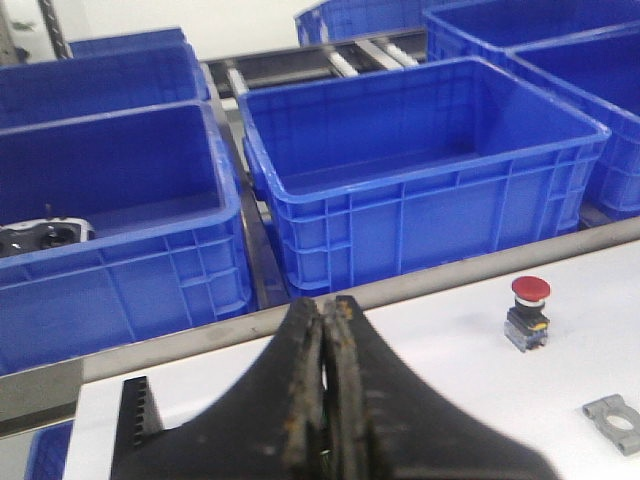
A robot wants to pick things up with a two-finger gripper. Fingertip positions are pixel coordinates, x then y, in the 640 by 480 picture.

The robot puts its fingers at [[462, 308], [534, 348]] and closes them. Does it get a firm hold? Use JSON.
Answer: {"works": false, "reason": "misses"}

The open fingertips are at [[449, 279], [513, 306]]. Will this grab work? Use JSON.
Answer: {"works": false, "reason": "finger_hits_object"}

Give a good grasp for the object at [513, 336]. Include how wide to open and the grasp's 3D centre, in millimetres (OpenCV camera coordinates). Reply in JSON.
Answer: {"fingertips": [[498, 302], [557, 315]], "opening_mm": 59, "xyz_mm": [220, 95, 529]}

